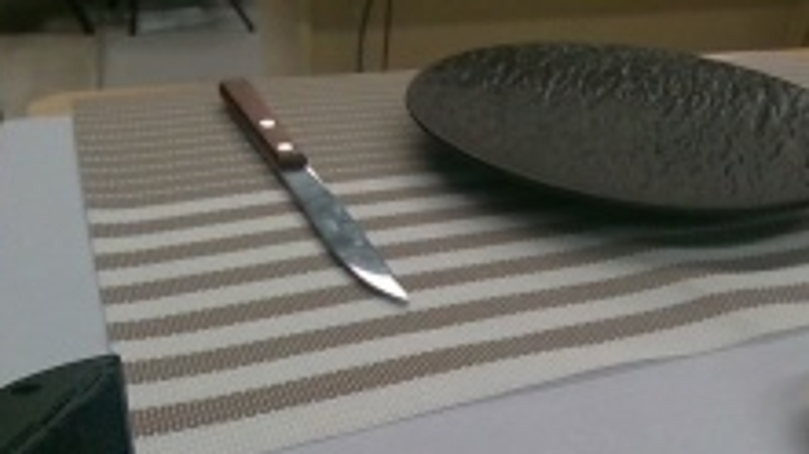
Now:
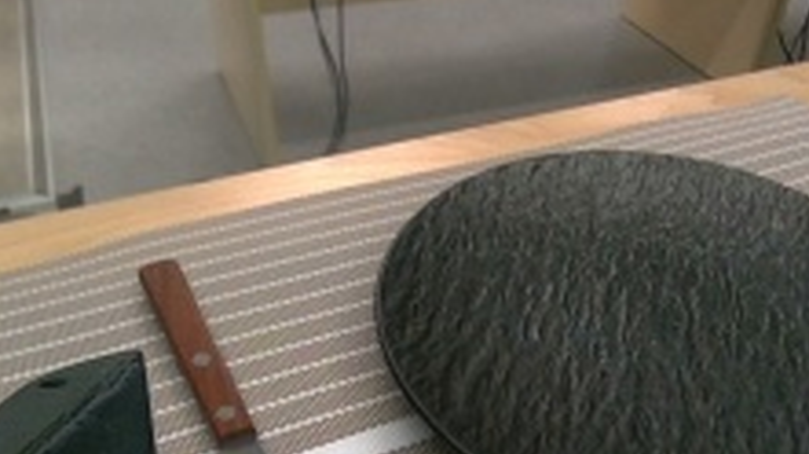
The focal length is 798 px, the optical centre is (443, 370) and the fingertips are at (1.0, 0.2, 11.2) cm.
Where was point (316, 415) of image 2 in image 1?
[356, 167]
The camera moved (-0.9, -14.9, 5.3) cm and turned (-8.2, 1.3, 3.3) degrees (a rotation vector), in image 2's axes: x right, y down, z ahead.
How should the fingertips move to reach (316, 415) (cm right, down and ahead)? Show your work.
In image 1: (356, 167)
Lens distortion: small
Without the rotation = (356, 167) rotated by (8.2, -1.3, -3.3) degrees = (317, 45)
Shift in y = 45 − 415 = -370 px
Pixels from centre = 45 − 370 = -325 px
Depth = (focal length × move down − pixels from centre × move ahead) / shift = (798 × (-14.9) − (-325) × 5.3) / (-370) = (-11890.2 − (-1722.5)) / (-370) = -10167.7 / (-370) = 27.5 cm
Right of the camera = (x − centre x) × depth / focal length = (316 − 443) × 27.5 / 798 = -4.4 cm
Down from the camera = (y − centre y) × depth / focal length = (415 − 370) × 27.5 / 798 = 1.6 cm
Offset = (right, down, depth) − fingertips = (-4.4, 1.6, 27.5) − (1.0, 0.2, 11.2) = (-5.4, 1.4, 16.3) cm
Between the fingers? no
